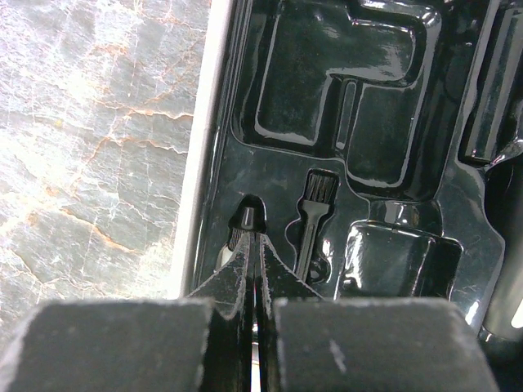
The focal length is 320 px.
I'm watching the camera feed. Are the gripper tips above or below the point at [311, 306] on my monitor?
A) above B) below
A)
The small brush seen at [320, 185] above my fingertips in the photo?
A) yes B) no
A)
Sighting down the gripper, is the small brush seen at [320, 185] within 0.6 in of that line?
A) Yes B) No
B)
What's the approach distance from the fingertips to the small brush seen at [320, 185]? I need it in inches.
0.8 in
